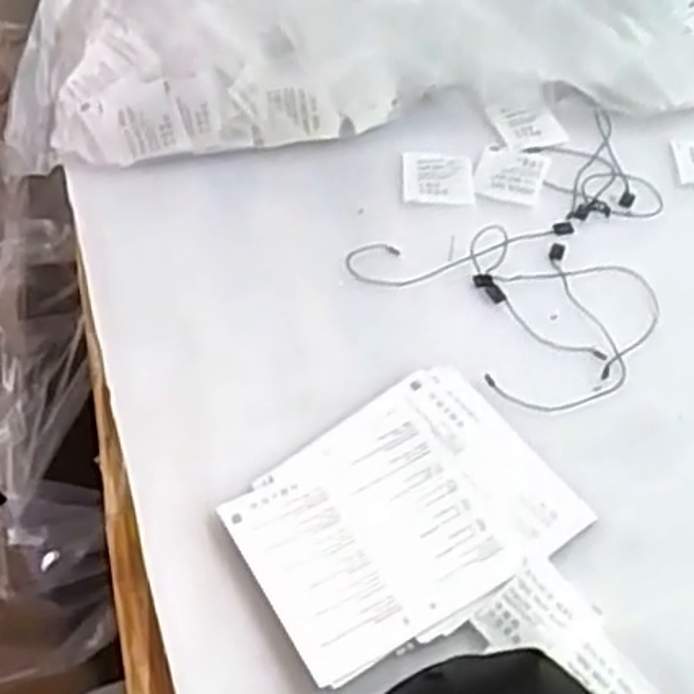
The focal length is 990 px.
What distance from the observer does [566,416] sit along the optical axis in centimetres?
47.7

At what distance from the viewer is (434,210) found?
562 mm

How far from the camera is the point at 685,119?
0.615 metres

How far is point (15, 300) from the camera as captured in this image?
0.726 m

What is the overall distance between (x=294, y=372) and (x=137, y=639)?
0.472 ft

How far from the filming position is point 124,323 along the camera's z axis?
0.519m

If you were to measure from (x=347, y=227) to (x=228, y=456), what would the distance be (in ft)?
0.518

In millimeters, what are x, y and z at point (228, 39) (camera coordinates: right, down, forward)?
(-69, -178, 566)

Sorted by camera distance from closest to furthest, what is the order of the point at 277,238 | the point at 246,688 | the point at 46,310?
the point at 246,688, the point at 277,238, the point at 46,310

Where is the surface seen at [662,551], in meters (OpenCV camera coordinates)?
(0.139, 0.090, 0.435)

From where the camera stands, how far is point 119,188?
1.890ft

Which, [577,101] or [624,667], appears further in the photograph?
[577,101]

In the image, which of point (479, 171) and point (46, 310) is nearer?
point (479, 171)

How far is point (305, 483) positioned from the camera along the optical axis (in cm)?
44.6

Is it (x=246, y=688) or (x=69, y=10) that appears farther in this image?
(x=69, y=10)

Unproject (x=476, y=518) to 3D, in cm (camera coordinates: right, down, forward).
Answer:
(5.7, 7.5, 43.5)

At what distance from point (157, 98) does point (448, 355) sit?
0.230m

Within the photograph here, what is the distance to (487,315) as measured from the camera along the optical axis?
519 millimetres

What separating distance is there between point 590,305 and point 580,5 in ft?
0.676

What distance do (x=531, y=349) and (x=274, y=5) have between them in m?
0.249

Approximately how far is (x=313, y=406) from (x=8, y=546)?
9.80 inches

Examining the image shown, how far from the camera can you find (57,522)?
2.038 ft

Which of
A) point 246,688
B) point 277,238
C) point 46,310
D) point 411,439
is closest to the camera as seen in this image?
point 246,688
